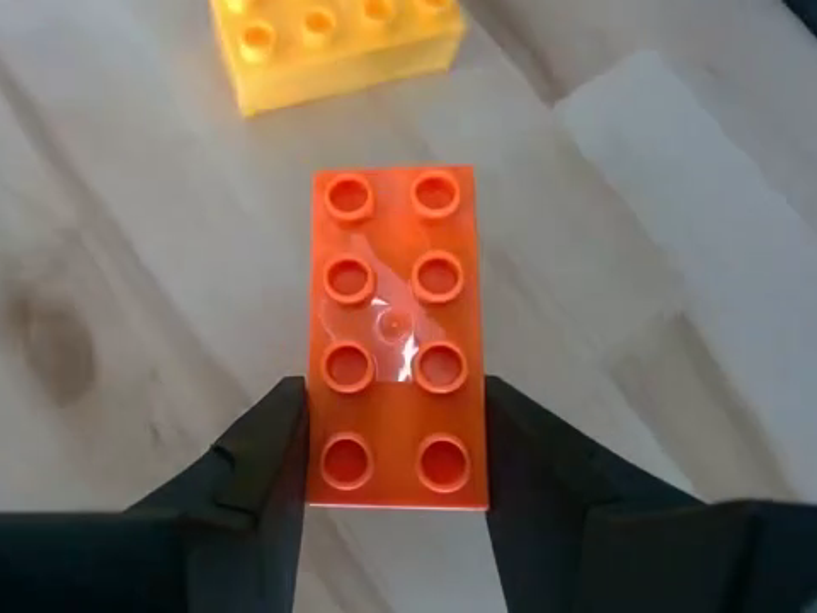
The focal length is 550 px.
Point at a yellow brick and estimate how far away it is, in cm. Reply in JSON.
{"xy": [336, 48], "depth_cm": 14.4}
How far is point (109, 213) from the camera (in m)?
0.149
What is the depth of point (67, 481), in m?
0.135
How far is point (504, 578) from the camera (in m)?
0.084
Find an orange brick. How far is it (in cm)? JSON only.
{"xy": [399, 332], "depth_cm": 9.7}
